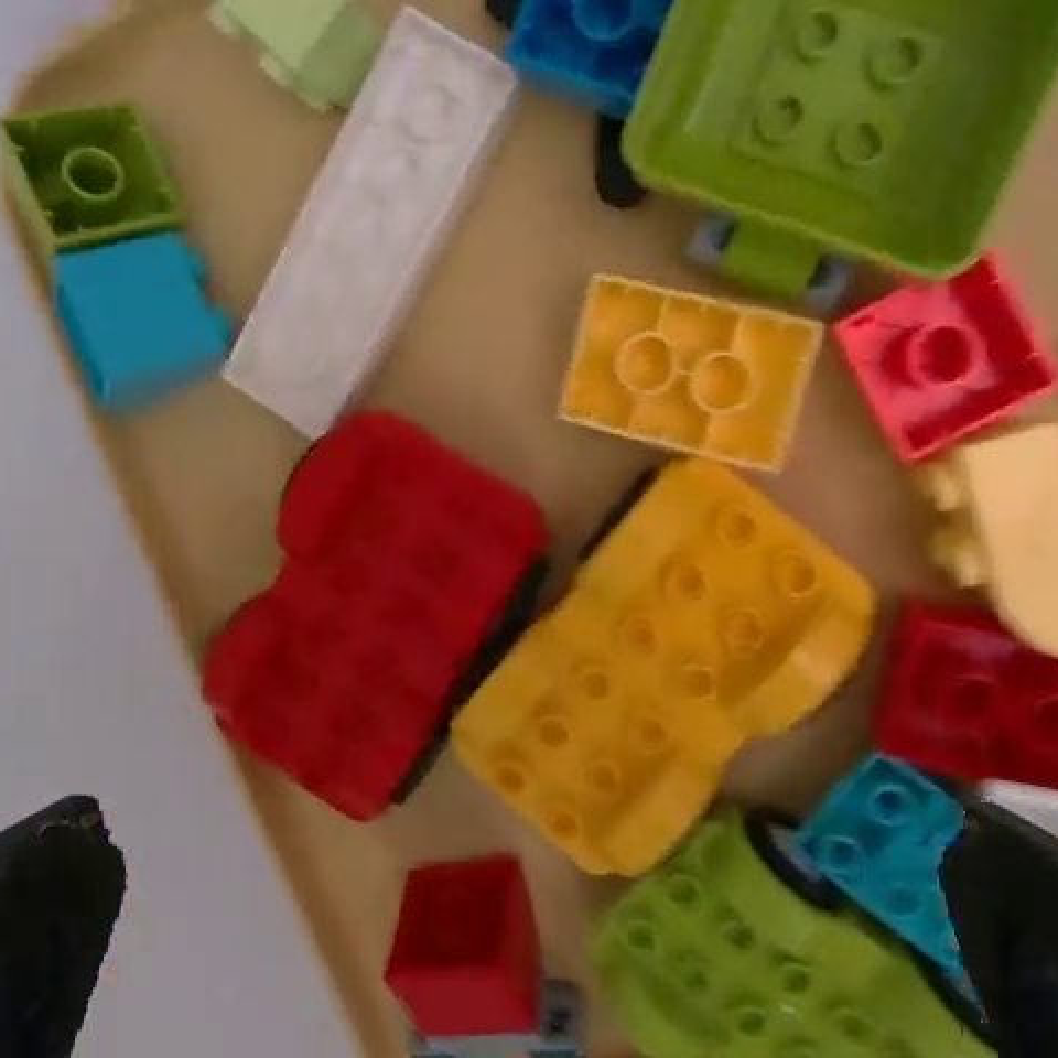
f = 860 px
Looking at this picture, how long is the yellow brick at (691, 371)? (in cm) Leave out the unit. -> 4.9
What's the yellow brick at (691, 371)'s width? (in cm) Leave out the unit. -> 3.3
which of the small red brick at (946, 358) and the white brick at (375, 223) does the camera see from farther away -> white brick
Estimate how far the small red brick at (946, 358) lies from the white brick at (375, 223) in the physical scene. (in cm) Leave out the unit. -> 12.9
